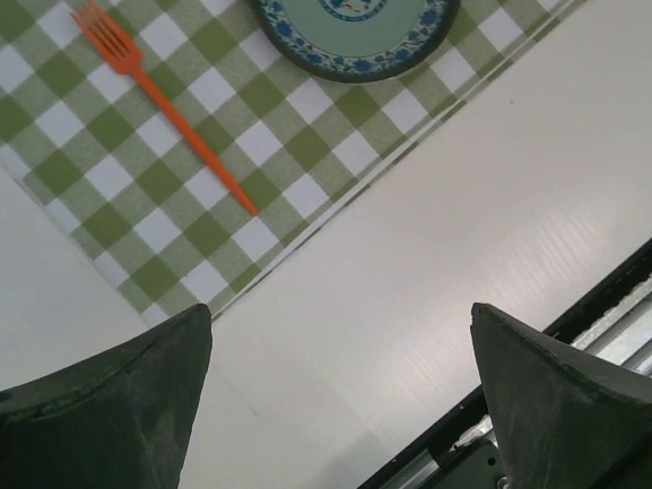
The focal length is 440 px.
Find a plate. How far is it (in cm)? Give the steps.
Location: (345, 34)
Opposite edges: (267, 35), (444, 35)
Size in the image = 444 − 267 = 177 px
Physical size ≈ 12.6 cm
Distance = focal length × physical size ÷ size in the image = 440 × 12.6 ÷ 177 = 31.3 cm
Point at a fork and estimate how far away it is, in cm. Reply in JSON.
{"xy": [113, 44], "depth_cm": 30.7}
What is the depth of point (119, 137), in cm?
31.1
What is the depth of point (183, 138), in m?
0.314
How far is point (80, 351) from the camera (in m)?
0.314
